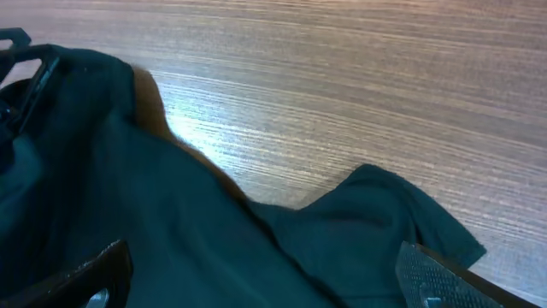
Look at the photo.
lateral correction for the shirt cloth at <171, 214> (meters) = left 0.088
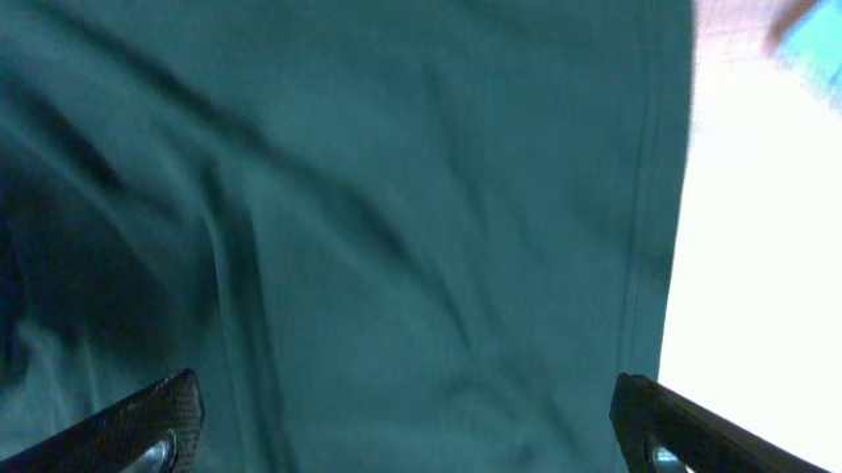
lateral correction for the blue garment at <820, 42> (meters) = right 0.151
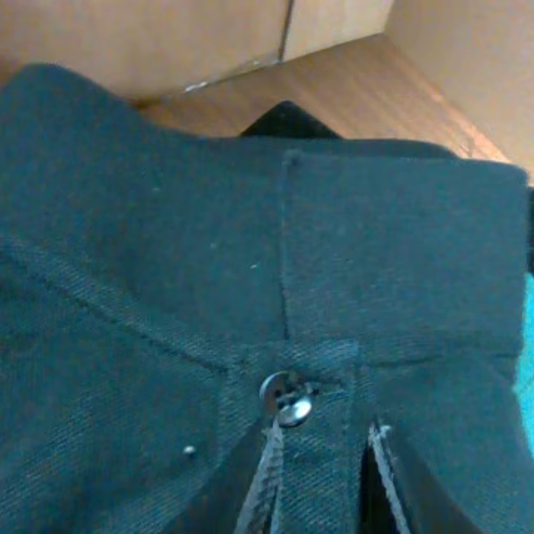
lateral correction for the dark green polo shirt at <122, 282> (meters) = left 0.071
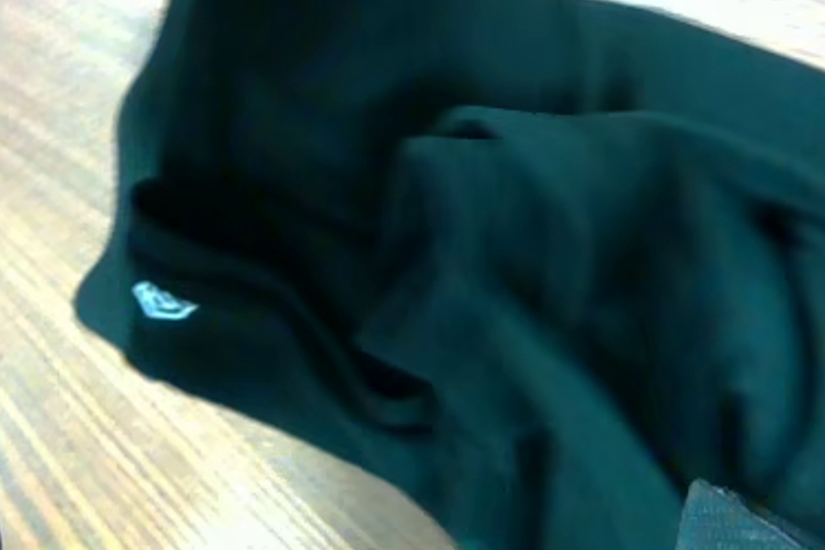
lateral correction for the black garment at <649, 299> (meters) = right 0.071
